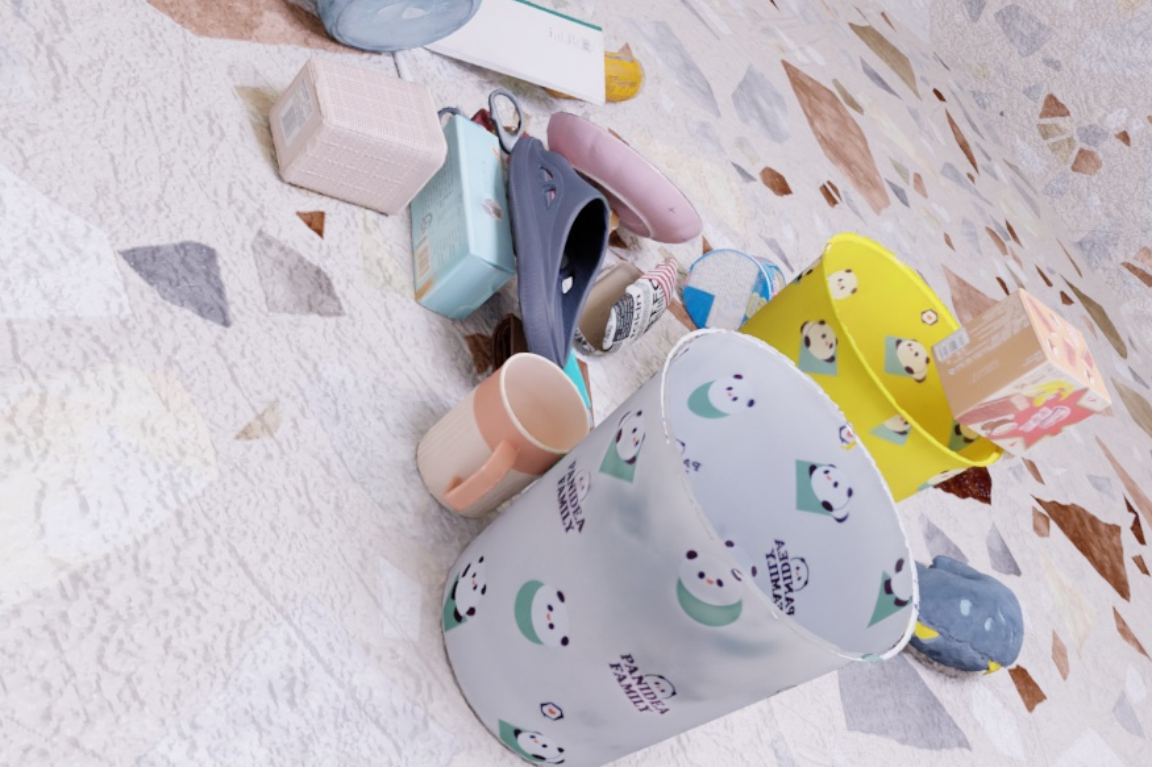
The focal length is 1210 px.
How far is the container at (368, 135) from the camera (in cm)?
99.4
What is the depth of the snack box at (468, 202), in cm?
104.2
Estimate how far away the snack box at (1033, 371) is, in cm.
98.5
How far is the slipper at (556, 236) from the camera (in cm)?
102.4
